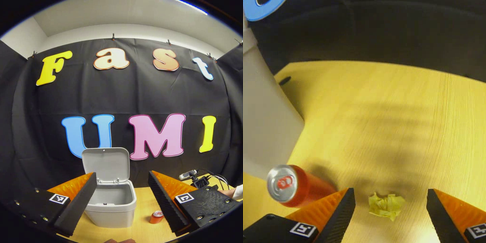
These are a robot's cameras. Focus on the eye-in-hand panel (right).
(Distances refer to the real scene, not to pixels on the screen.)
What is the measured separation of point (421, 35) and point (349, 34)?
193 millimetres

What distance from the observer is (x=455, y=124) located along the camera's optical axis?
253 mm

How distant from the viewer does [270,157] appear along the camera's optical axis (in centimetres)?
22.7

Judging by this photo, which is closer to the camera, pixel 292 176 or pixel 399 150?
pixel 292 176

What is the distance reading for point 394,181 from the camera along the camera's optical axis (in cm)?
21.0

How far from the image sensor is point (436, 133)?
9.89 inches

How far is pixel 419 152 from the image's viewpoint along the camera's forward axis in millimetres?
234

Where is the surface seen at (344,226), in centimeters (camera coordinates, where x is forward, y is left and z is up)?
(9.7, 2.1, -9.8)

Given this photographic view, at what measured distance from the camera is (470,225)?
5.7 cm

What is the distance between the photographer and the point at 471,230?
0.155 feet

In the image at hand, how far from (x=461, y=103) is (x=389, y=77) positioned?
194mm

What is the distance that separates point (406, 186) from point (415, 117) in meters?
0.149

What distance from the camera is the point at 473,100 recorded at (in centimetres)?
28.2

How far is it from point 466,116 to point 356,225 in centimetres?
30.5

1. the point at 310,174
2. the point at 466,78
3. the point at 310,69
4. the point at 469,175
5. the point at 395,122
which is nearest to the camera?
the point at 310,174

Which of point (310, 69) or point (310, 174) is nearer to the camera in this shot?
point (310, 174)

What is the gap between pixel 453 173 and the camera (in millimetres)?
197

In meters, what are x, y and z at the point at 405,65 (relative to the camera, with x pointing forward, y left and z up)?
(0.400, -0.112, 0.186)

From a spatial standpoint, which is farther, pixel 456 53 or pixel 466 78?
pixel 466 78

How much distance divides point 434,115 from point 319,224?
27.7 centimetres

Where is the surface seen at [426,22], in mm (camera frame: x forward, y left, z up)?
(244, -120, 250)

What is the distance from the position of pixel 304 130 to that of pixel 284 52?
1.343 feet

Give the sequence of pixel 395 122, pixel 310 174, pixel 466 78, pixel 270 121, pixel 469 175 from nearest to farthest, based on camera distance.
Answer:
pixel 310 174, pixel 469 175, pixel 270 121, pixel 395 122, pixel 466 78
